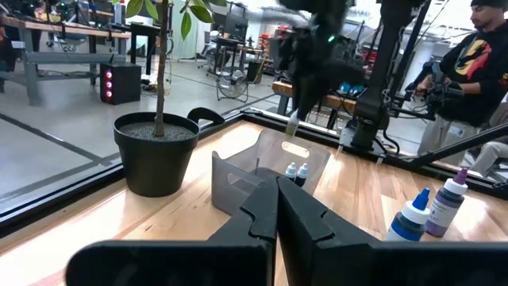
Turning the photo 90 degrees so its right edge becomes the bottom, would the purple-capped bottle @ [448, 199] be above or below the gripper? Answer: Below.
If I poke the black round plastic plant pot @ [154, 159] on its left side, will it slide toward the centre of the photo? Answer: Yes.
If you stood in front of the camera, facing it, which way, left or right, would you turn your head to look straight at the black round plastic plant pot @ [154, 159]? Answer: Right.
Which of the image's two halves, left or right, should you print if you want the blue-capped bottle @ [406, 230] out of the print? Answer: Left.
